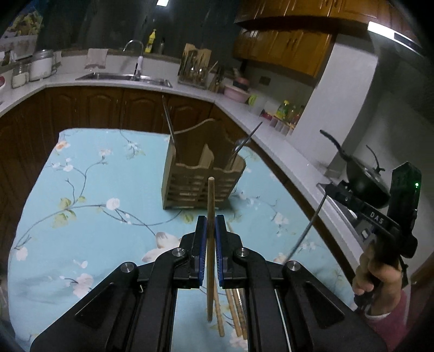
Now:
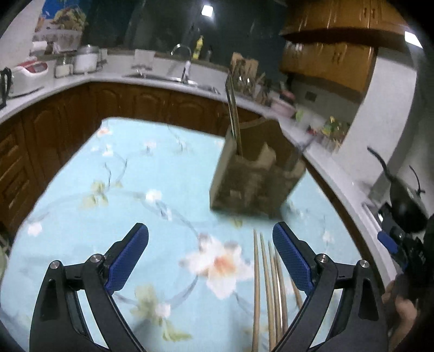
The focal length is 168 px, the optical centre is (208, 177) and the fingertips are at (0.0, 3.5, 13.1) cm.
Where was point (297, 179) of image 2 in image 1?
[240, 173]
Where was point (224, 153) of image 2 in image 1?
[168, 157]
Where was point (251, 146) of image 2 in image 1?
[191, 149]
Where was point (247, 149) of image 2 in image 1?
[188, 153]
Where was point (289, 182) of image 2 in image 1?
[230, 177]
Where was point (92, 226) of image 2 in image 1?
[67, 240]
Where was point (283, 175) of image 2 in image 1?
[223, 172]
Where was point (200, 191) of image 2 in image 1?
[154, 192]
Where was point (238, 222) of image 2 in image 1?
[189, 217]
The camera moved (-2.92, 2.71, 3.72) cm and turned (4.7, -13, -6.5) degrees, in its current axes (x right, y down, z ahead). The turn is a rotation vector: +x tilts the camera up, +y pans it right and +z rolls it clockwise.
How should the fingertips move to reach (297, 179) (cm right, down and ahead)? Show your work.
Same point in image 1: (240, 173)
Lens distortion: too large to triangulate
Depth ~ 27.5 cm
Right of the camera ~ 16.2 cm
Down from the camera ~ 0.4 cm
Offset = (right, down, depth) - fingertips = (16.2, 0.4, 27.5) - (0.0, 3.5, 13.1) = (16.2, -3.1, 14.4) cm
If I closed now, would that point be between the fingertips? no
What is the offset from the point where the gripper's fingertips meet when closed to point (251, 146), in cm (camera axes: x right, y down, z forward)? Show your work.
Same point in image 1: (191, 149)
Lens distortion: small
Corrected for the turn = (191, 149) rotated by (-4.7, 13, 6.5) degrees = (232, 163)
Parallax in x = 232 - 251 = -19 px
Pixels from centre = 232 - 208 = 24 px
Depth = (focal length * move right - pixels from centre * move ahead) / parallax = (168 * (-2.92) - 24 * 3.72) / (-19) = (-490.56 - 89.28) / (-19) = -579.84 / (-19) = 30.5 cm
Right of the camera ~ 7.9 cm
Down from the camera ~ -5.8 cm
Offset = (right, down, depth) - fingertips = (7.9, -5.8, 30.5) - (0.0, 3.5, 13.1) = (7.9, -9.3, 17.4) cm
If I closed now, would that point be between the fingertips? no
